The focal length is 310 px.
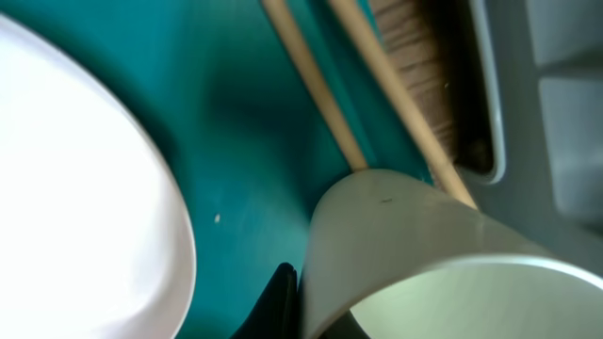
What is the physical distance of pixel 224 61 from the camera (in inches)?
4.76

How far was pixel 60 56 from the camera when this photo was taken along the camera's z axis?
10.8cm

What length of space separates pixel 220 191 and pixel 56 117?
0.227 ft

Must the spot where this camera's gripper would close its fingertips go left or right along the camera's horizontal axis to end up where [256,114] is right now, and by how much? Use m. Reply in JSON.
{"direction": "left", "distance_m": 0.019}

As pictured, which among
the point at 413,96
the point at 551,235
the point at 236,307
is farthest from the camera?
the point at 236,307

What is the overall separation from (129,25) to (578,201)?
0.527ft

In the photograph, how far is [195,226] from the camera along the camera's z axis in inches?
5.75

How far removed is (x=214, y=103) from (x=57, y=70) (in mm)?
55

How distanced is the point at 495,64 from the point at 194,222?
134mm

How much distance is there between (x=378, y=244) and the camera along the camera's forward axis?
7.5 cm

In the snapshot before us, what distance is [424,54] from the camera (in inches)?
4.98

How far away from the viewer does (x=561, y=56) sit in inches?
2.83

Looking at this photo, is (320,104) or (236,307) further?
(236,307)

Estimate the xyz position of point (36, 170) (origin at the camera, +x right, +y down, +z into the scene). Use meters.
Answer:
(-0.110, 0.000, 0.125)

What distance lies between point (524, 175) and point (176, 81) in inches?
5.23

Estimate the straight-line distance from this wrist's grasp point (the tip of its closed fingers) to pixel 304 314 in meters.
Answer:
0.028

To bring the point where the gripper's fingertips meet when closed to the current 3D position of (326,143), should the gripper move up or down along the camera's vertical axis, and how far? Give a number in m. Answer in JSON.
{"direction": "up", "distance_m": 0.046}

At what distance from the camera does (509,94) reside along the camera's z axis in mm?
92

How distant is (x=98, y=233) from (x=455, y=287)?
0.152m

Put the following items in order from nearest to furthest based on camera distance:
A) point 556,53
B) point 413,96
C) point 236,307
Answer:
point 556,53
point 413,96
point 236,307

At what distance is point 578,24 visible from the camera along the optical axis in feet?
0.215

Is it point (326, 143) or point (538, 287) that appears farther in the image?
point (326, 143)

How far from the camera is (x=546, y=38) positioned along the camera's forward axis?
0.239 feet

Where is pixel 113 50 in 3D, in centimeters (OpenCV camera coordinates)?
(-7.2, -4.6, 11.6)

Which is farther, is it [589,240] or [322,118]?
[322,118]

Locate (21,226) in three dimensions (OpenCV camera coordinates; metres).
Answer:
(-0.124, 0.025, 0.134)

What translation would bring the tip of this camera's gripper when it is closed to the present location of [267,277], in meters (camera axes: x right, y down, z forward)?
(-0.018, 0.022, 0.065)
